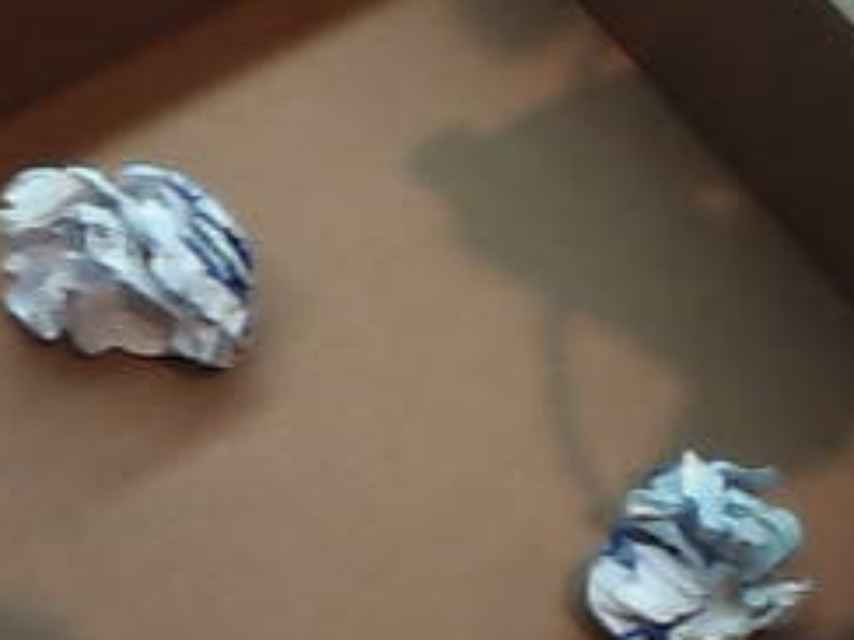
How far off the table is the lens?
around 10.9 in
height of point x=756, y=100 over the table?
around 1.0 in
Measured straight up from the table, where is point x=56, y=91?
around 0.0 in
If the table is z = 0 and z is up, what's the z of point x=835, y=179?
around 1.0 in
